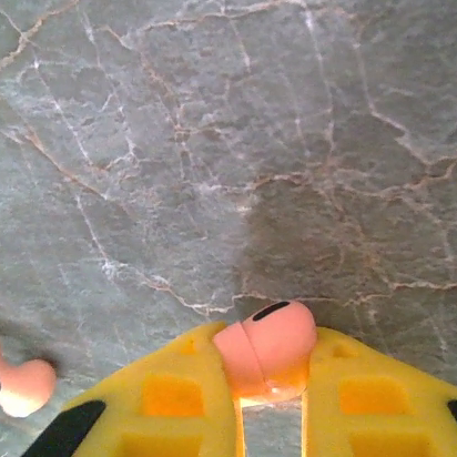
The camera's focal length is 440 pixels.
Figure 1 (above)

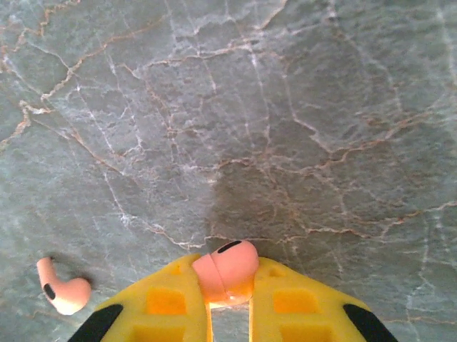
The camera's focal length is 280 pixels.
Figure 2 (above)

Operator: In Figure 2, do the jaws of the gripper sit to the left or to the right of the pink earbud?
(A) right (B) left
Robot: (A)
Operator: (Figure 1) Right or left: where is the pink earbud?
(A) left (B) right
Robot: (A)
